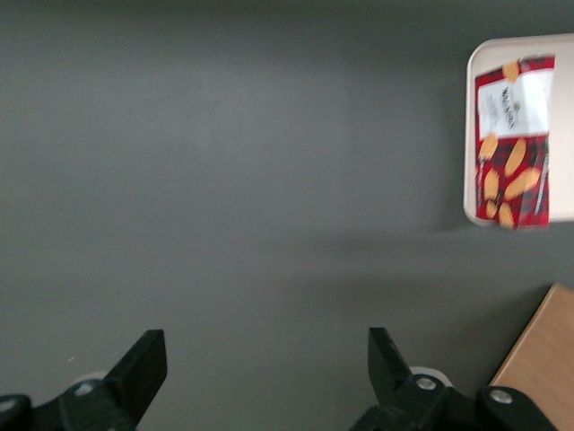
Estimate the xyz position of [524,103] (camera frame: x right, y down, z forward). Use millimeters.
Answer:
(284, -141, 418)

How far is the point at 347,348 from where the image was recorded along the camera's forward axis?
587 mm

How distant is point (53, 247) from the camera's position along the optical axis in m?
0.57

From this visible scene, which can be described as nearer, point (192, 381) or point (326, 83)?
point (326, 83)

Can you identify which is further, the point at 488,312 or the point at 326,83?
the point at 488,312

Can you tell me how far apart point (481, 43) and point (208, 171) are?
0.44 meters

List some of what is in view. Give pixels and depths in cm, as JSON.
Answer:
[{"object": "box", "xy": [513, 148], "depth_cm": 44.7}]

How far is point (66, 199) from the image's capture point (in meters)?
0.55

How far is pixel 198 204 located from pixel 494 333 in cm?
53.1

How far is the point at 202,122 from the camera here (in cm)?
52.7

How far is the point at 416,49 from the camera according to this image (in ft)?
1.65

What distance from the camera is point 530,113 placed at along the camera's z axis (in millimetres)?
415

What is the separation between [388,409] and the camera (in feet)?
0.28

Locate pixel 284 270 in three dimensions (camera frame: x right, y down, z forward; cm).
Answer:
(-0.8, 8.2, 56.5)

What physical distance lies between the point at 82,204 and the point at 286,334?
39.2 cm

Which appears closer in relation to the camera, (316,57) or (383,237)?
(316,57)

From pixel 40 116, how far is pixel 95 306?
314mm

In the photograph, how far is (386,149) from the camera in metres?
0.53
